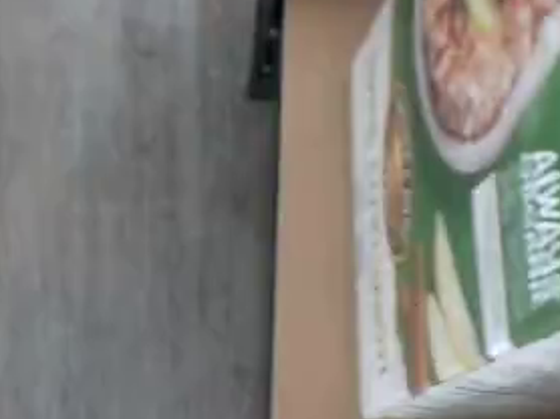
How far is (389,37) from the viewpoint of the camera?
14.15 inches

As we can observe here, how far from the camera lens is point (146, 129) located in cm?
51.2

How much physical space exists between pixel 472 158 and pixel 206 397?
240 millimetres

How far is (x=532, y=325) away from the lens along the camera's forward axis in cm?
23.1

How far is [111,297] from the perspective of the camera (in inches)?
19.33

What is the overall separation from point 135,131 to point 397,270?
0.204m

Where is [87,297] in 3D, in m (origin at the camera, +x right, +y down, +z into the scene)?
(-0.078, 0.035, 0.490)

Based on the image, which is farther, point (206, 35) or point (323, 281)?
point (206, 35)

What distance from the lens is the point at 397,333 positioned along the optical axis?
1.112 feet

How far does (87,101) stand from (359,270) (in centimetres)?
16.7

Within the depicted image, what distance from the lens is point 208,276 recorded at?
19.55 inches

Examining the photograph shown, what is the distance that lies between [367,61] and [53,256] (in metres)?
0.167

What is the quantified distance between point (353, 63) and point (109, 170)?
12.2 cm

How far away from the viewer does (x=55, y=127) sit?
0.509 meters

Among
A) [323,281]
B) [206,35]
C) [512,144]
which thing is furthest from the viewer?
[206,35]

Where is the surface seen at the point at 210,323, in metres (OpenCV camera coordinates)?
(-0.028, 0.046, 0.491)

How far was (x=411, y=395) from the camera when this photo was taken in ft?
1.083

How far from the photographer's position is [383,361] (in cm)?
35.9

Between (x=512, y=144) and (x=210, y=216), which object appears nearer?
(x=512, y=144)

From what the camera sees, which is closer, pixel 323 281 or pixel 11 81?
pixel 323 281

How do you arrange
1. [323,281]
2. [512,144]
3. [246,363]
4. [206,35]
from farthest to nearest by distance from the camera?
[206,35] > [246,363] > [323,281] > [512,144]

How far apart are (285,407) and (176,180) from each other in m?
0.135

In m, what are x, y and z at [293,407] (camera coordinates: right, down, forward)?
(0.005, 0.067, 0.407)
